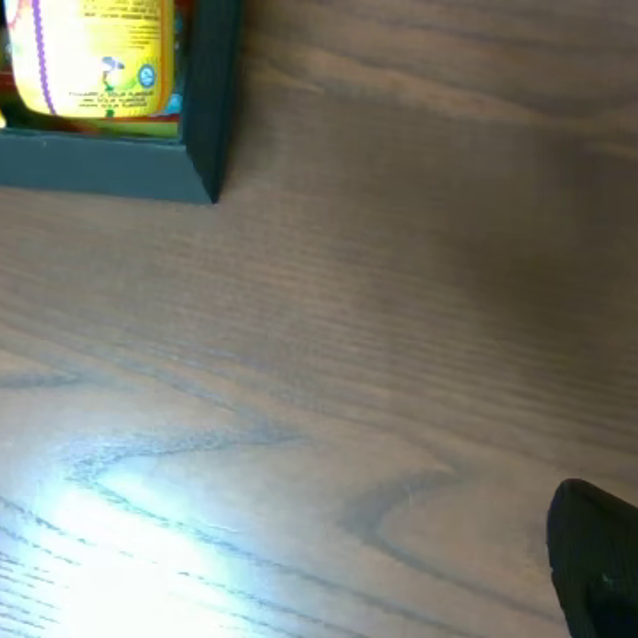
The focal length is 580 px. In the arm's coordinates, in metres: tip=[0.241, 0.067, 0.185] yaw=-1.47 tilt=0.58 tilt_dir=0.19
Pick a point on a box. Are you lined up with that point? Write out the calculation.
Box: at (135, 167)
Where the gripper would land: (287, 446)
Gap right in the picture ≈ -0.066 m
Gap up in the picture ≈ 0.124 m
Picture right, in the arm's axes = (cos(yaw), sin(yaw)) = (cos(-1.47), sin(-1.47)) = (0.101, -0.995)
Picture up, in the arm's axes = (-sin(yaw), cos(yaw)) = (0.995, 0.101)
Move = gap right × picture right + gap up × picture up = -0.066 × (0.101, -0.995) + 0.124 × (0.995, 0.101) = (0.117, 0.078) m
Target = tip + move = (0.241, 0.067) + (0.117, 0.078) = (0.358, 0.145) m
Length of the move = √(0.117² + 0.078²) = 0.141 m
Lined up (within 0.02 m)? 0.141 ≥ 0.02, so no
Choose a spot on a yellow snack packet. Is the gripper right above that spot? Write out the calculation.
Yellow snack packet: at (93, 45)
Where the gripper would land: (287, 446)
Gap right in the picture ≈ -0.067 m
Gap up in the picture ≈ 0.147 m
Picture right, in the arm's axes = (cos(yaw), sin(yaw)) = (cos(-1.47), sin(-1.47)) = (0.101, -0.995)
Picture up, in the arm's axes = (-sin(yaw), cos(yaw)) = (0.995, 0.101)
Move = gap right × picture right + gap up × picture up = -0.067 × (0.101, -0.995) + 0.147 × (0.995, 0.101) = (0.139, 0.082) m
Target = tip + move = (0.241, 0.067) + (0.139, 0.082) = (0.380, 0.149) m
Length of the move = √(0.139² + 0.082²) = 0.161 m
Lined up (within 0.02 m)? 0.161 ≥ 0.02, so no
